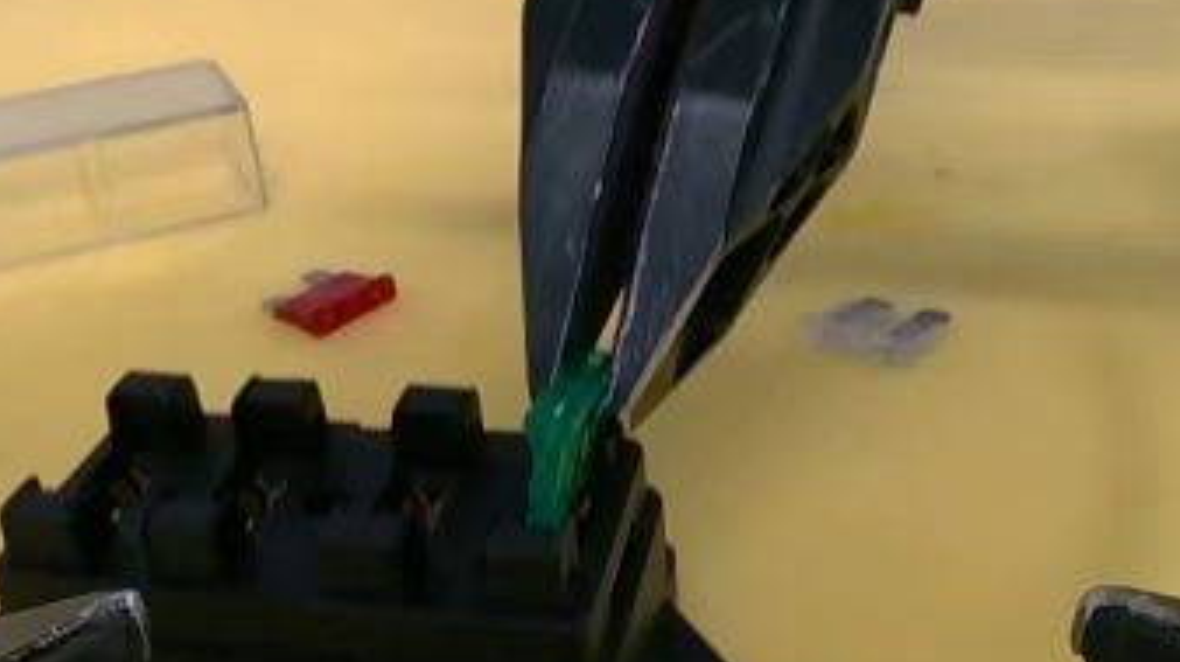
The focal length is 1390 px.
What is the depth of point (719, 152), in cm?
12.4
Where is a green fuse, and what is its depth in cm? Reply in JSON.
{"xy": [568, 443], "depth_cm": 13.1}
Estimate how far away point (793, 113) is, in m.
0.13
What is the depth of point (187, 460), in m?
0.15
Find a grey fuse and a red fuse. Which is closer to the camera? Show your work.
Grey fuse: pixel (880, 331), depth ≈ 21.6 cm
Red fuse: pixel (334, 302), depth ≈ 24.1 cm
Depths: 21.6 < 24.1
Closer to the camera: grey fuse
